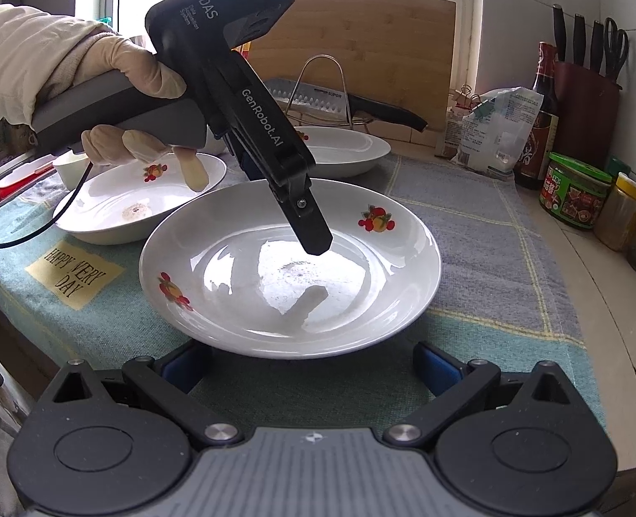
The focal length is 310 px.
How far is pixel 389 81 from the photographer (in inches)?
16.79

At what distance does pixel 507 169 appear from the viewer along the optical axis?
388mm

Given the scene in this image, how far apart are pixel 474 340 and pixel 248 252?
0.158 m

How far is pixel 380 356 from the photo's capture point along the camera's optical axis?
0.153m

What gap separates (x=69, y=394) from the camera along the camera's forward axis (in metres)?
0.061

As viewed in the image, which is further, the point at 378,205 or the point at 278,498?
the point at 378,205

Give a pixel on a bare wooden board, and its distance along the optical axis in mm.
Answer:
(366, 45), 419 mm

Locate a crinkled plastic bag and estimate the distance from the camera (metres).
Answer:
(500, 125), 0.377 metres

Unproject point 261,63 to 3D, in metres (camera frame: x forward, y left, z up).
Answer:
(0.472, 0.099, 0.349)

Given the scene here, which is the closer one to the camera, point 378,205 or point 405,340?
point 405,340

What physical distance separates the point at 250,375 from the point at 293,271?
7.8 centimetres

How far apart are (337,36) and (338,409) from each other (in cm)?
53.2

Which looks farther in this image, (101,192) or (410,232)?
(101,192)

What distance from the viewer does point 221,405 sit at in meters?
0.125

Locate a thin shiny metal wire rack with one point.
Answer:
(324, 91)

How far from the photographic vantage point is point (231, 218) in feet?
0.767

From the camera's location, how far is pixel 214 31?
117 millimetres

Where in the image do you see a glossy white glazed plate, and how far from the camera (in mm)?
[291,271], 200 mm

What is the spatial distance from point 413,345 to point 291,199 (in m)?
0.100

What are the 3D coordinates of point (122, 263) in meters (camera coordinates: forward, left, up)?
(0.208, 0.151, -0.003)

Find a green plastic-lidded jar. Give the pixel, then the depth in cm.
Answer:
[575,188], 28.5 cm

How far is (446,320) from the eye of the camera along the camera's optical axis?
0.175 metres
